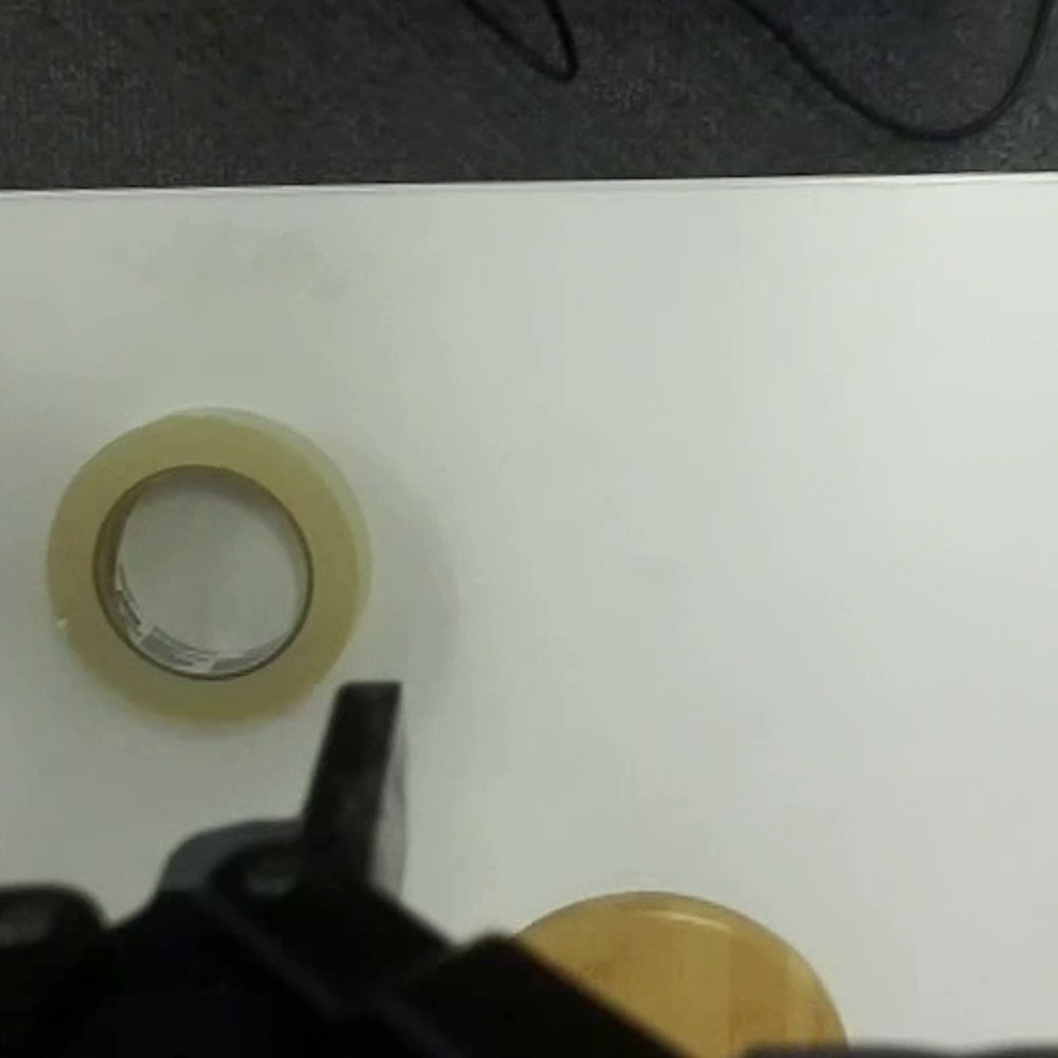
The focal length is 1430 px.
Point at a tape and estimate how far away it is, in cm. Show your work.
Pixel: (193, 682)
Edge pixels: (47, 565), (367, 565)
Span in pixels = 367 - 47 = 320 px
True span ≈ 11.9 cm
Distance from the camera = focal length * true span / span in pixels = 1430 * 11.9 / 320 = 53.2 cm
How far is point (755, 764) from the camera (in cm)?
54.7
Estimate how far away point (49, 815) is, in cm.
57.8
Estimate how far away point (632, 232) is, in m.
0.498
